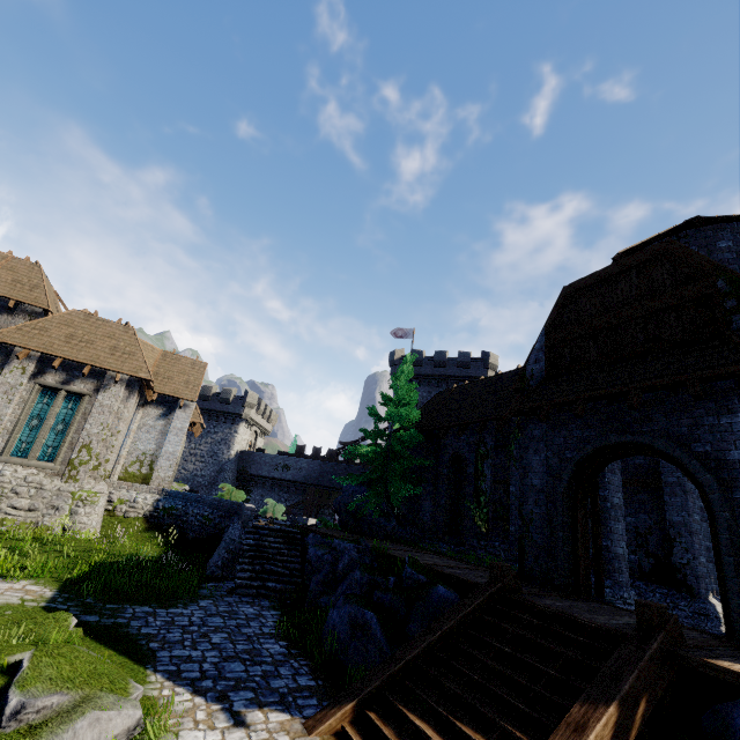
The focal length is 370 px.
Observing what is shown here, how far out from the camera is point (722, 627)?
41.5 feet

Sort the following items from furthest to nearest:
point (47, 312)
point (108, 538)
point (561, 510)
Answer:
point (47, 312)
point (108, 538)
point (561, 510)

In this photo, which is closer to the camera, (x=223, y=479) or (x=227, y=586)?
(x=227, y=586)

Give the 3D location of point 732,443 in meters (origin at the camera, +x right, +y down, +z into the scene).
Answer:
(7.29, 1.48, 7.45)

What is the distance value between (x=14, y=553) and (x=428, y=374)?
33.8 metres

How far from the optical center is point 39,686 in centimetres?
485

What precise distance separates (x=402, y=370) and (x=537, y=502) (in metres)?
10.8

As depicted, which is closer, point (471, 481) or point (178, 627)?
point (178, 627)

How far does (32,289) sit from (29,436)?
9.25 metres

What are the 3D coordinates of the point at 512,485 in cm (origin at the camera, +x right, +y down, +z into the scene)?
(580, 467, 1503)

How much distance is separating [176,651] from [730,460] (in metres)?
11.8

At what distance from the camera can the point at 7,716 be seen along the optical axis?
175 inches

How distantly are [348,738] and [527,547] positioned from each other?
697 cm

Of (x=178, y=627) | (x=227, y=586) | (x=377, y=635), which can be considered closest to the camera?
(x=377, y=635)

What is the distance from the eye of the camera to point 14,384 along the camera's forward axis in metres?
17.3

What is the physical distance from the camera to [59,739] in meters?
4.36

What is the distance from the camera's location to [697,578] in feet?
44.0

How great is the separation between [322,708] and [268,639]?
135 inches

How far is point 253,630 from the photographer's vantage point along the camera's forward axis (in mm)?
9289

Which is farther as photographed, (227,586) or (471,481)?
(471,481)

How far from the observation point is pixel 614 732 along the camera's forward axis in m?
4.50

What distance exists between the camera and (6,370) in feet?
56.9

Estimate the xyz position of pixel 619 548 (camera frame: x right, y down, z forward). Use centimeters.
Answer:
(778, 557, 1155)
